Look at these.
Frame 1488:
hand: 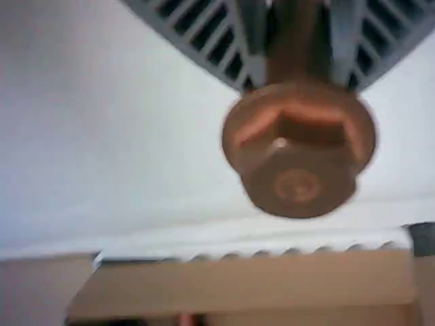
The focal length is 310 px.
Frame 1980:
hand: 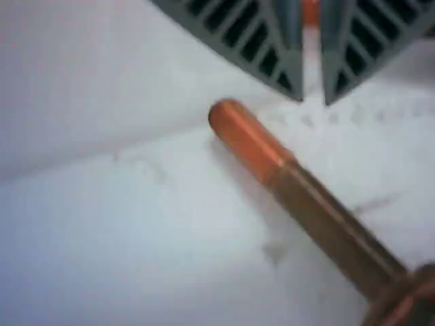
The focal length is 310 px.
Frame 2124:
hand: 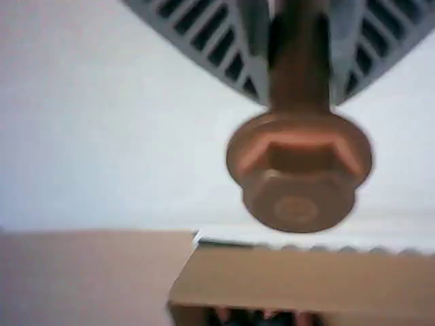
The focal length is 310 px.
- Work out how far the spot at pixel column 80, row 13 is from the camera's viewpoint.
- It's roughly 0.311 meters from the lens.
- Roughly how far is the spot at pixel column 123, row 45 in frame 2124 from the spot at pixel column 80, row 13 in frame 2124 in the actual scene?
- Straight line: 0.051 meters.
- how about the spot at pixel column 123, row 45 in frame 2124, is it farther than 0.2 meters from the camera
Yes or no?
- Yes.
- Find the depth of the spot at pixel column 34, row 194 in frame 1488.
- Roughly 0.258 meters from the viewpoint.
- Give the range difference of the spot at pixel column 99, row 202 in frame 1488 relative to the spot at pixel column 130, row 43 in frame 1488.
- About -0.045 meters.
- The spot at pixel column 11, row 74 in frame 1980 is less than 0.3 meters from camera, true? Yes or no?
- Yes.
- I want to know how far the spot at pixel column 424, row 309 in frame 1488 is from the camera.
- 0.275 meters.
